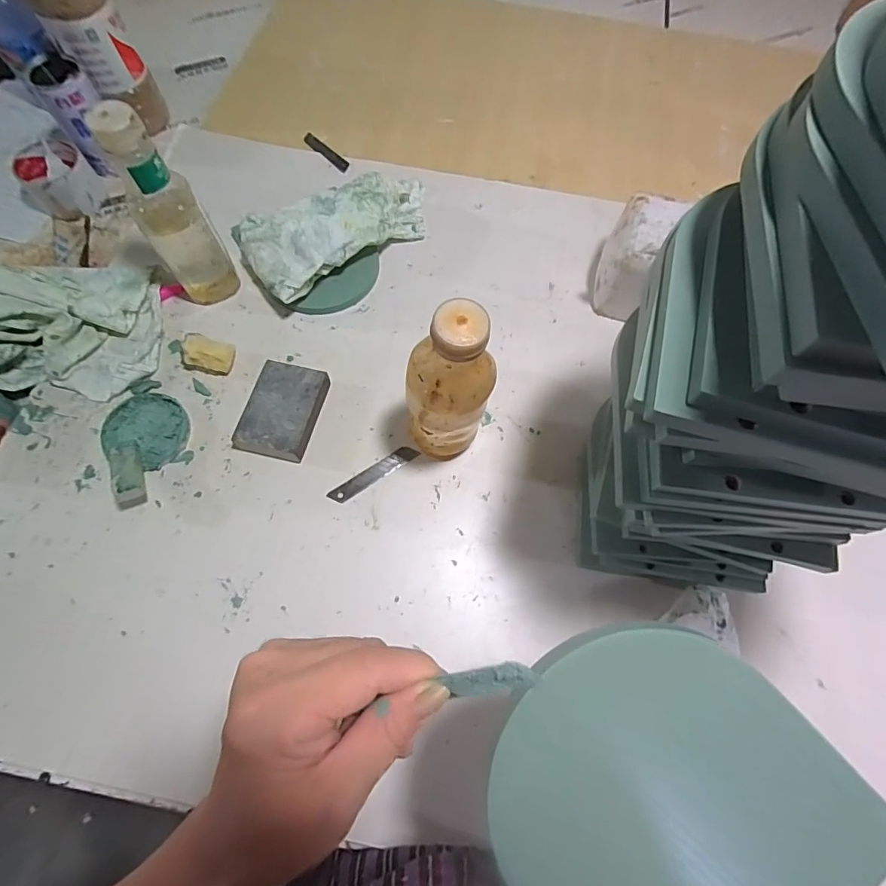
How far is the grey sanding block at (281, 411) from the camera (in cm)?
48.9
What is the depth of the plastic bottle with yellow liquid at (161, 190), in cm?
46.4
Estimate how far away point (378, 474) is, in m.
0.48
